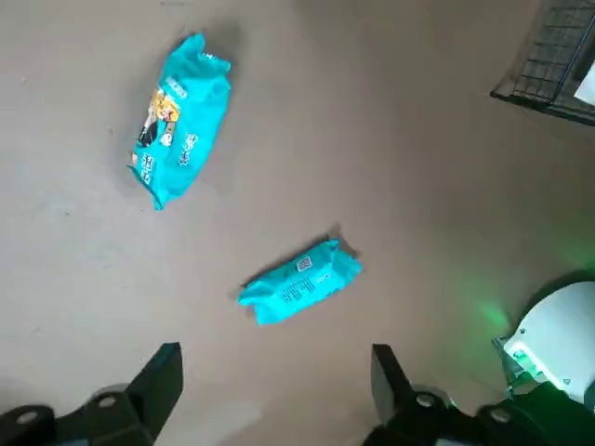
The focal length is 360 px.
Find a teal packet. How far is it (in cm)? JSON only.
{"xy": [290, 288], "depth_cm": 36.5}
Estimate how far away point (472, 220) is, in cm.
40.9
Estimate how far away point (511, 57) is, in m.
0.317
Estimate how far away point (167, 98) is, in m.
0.242
